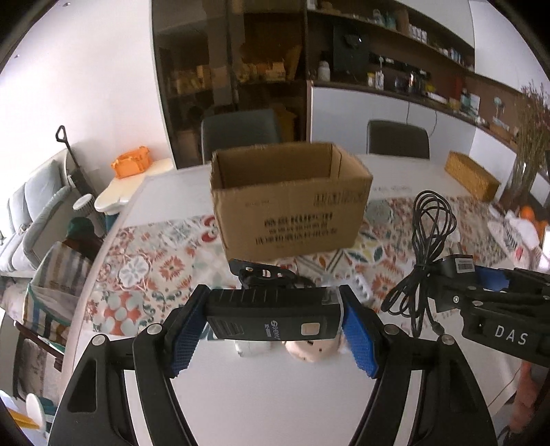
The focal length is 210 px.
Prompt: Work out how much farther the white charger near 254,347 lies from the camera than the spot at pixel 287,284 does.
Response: 11.6 centimetres

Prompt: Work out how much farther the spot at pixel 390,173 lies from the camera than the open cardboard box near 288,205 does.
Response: 32.3 centimetres

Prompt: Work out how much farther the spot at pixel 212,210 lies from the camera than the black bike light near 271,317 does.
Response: 38.5 centimetres

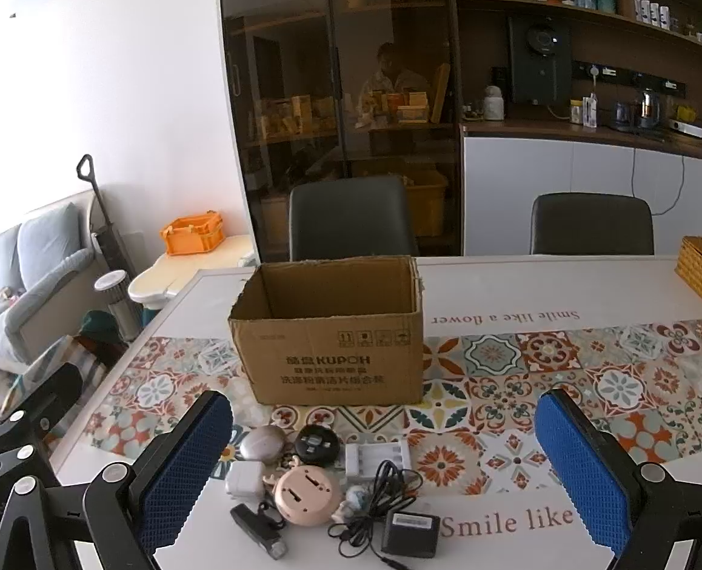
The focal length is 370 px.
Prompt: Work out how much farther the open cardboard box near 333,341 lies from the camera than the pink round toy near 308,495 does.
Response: 8.2 centimetres

